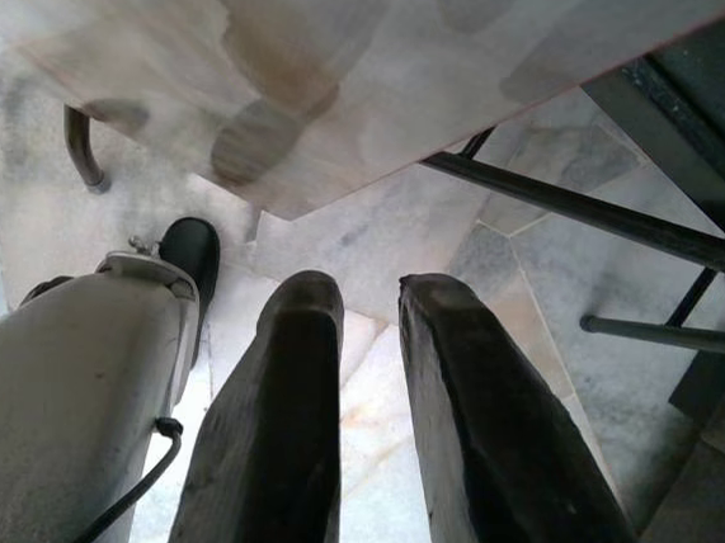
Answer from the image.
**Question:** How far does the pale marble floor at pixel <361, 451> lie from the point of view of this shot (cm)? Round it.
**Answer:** 70 centimetres

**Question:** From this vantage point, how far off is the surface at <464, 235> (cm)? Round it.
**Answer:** 67 centimetres

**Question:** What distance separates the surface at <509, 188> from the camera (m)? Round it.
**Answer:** 0.41 metres

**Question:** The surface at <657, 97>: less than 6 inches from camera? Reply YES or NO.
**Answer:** NO

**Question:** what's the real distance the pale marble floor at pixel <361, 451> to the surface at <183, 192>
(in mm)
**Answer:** 409 millimetres

